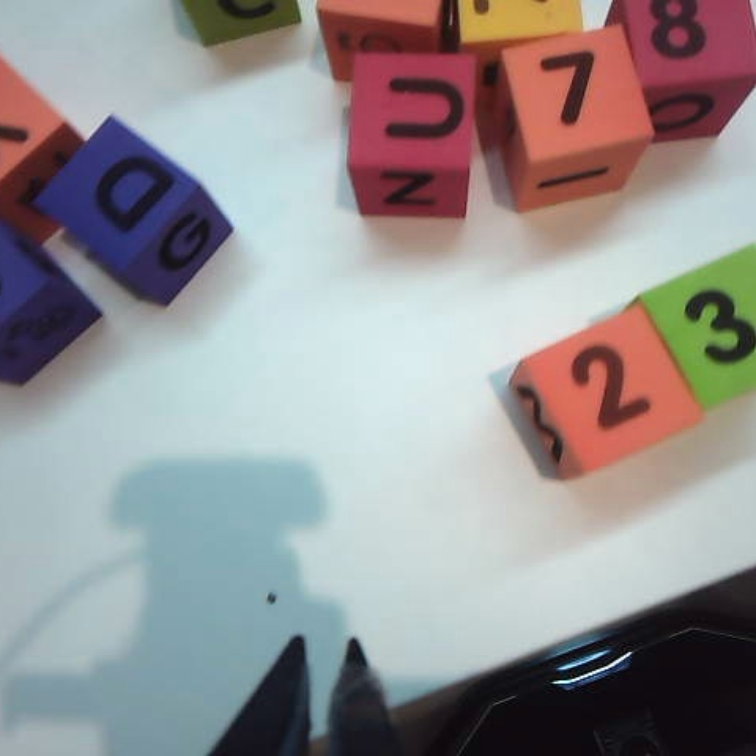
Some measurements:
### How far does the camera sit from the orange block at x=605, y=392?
10.4 inches

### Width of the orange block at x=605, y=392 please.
2.2 inches

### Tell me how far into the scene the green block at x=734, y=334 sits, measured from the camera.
10.4 inches

